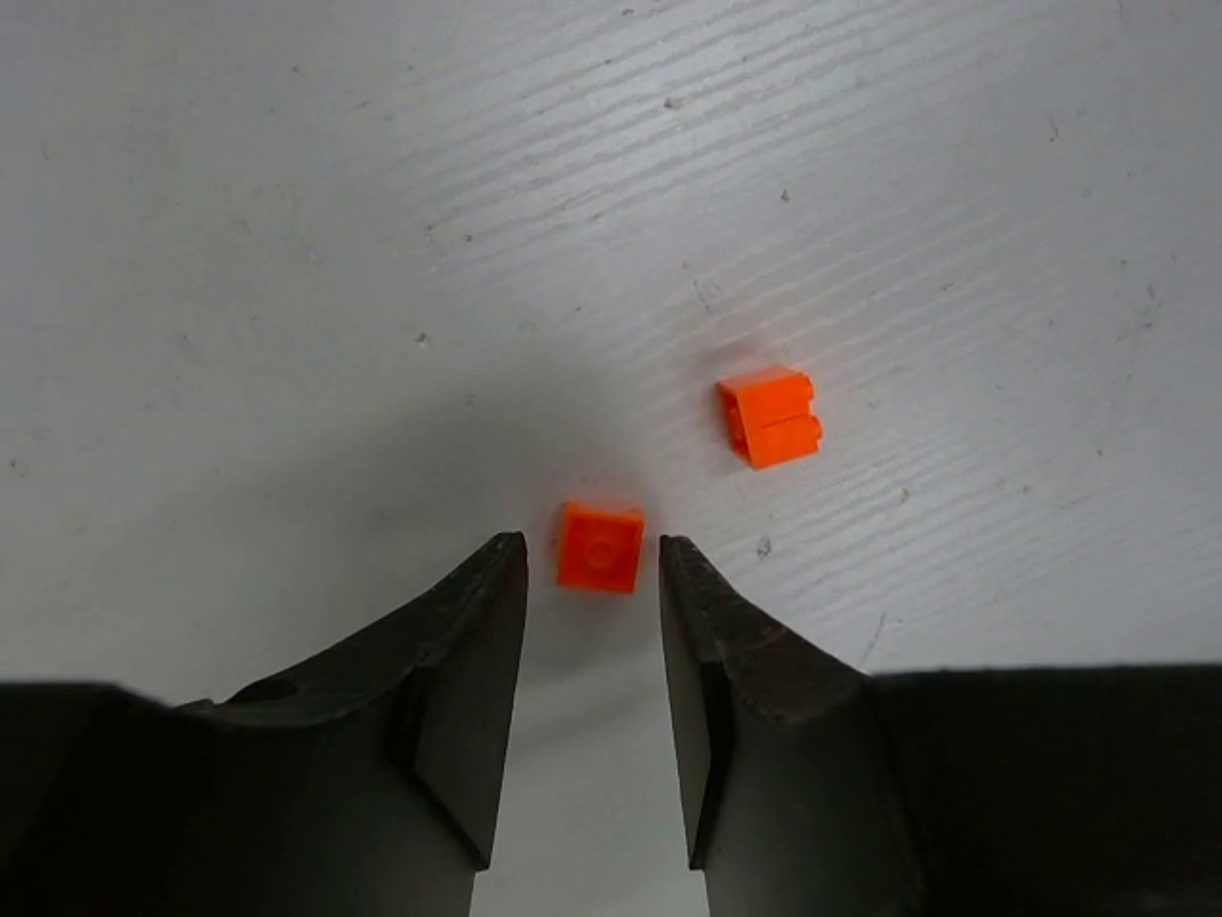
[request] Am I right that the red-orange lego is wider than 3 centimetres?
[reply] No
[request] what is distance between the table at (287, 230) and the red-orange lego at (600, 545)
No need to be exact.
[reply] Roughly 8 centimetres
